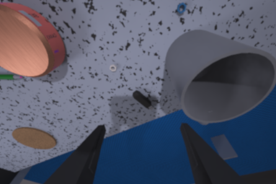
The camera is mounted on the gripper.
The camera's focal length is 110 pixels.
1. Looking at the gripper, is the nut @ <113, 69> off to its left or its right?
Left.
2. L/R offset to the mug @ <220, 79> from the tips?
Right 11.3 cm.
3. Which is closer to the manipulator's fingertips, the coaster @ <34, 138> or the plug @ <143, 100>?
The plug.
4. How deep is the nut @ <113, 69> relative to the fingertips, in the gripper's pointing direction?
About 11.0 cm.
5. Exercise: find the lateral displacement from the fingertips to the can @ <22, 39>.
Left 13.6 cm.
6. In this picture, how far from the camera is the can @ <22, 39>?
About 13.0 cm.
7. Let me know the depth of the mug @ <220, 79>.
About 16.5 cm.
